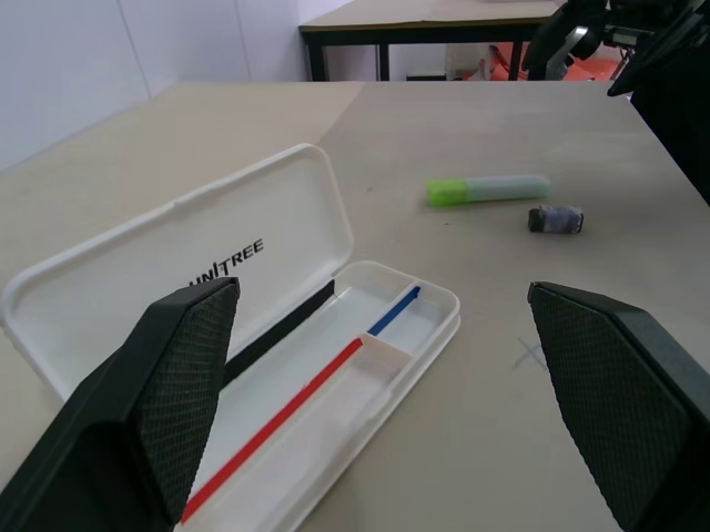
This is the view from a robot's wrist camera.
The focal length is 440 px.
**Pixel column 638, row 364 closer than 10 cm to the lens? Return a boolean.**
true

**Pixel column 318, row 325 closer than 50 cm to the lens? Return a boolean.**
true

**Pixel column 346, row 315 closer than 60 cm to the lens? Return a boolean.**
true

**Pixel column 666, row 484 closer than 5 cm to the lens? Return a boolean.**
false

**Pixel column 371, row 305 closer than 40 cm to the lens? Return a boolean.**
true

